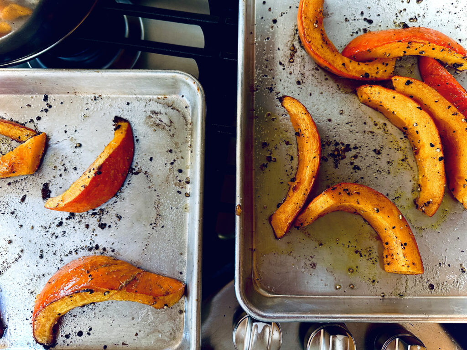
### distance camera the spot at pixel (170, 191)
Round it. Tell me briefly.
0.35 m or so.

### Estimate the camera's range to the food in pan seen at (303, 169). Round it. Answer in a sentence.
It's roughly 0.33 m from the lens.

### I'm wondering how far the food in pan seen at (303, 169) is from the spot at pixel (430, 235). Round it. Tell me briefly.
Close to 0.15 m.

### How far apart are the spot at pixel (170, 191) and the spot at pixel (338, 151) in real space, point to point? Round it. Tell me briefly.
Somewhere around 0.17 m.

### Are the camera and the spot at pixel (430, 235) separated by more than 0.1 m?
yes

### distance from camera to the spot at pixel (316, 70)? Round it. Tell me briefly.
Roughly 0.36 m from the viewpoint.

